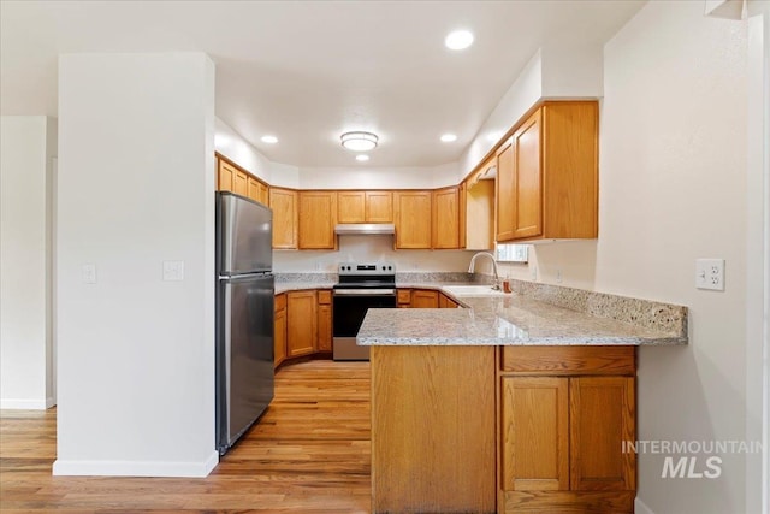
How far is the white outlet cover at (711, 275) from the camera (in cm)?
134.3
